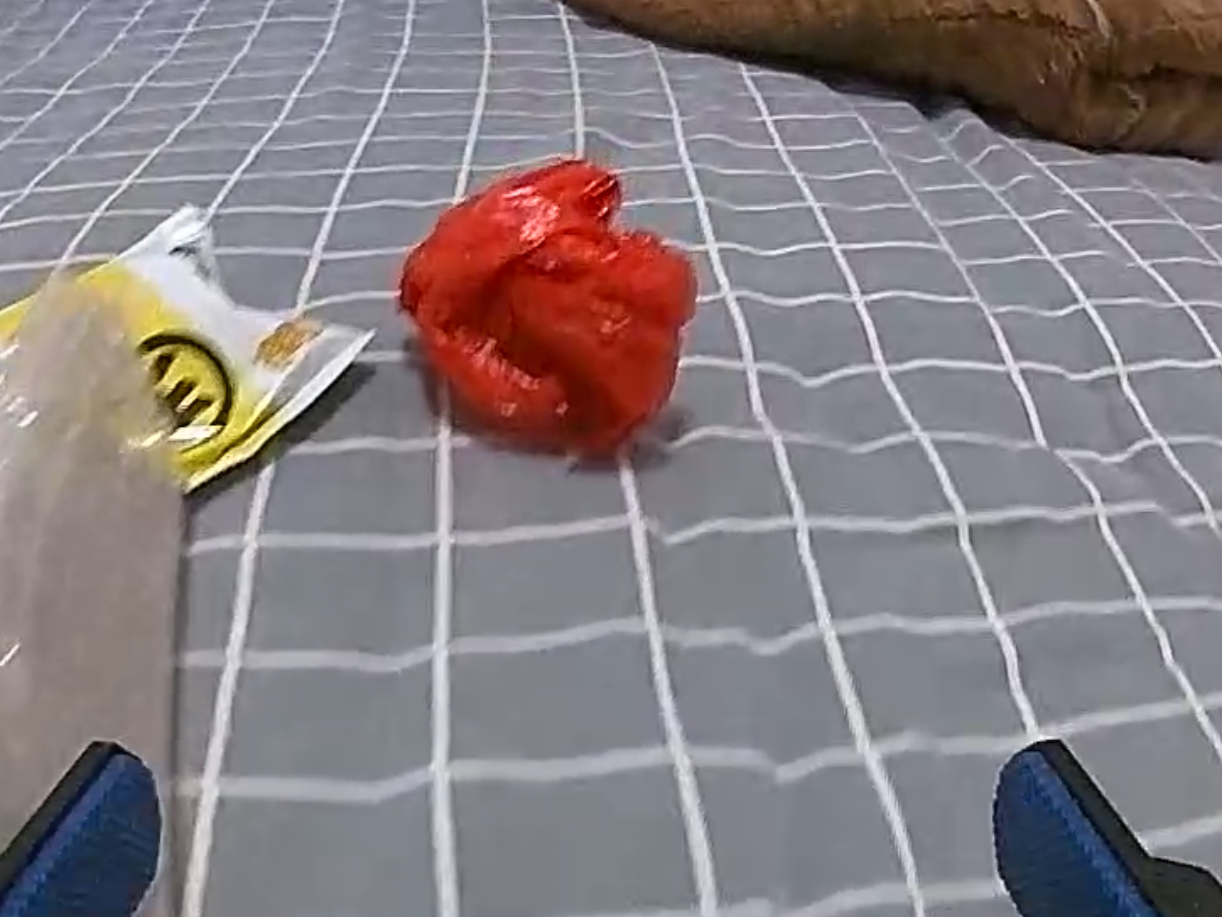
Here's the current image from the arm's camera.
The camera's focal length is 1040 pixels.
Reading the photo right to left like a line of Arabic text, do you come to the yellow cheese-like packet at (237, 372) after or before the photo's centre?
A: after
B: before

A

Should the camera swing right or left to bring the yellow cheese-like packet at (237, 372) toward the centre of the view?
A: left
B: right

A

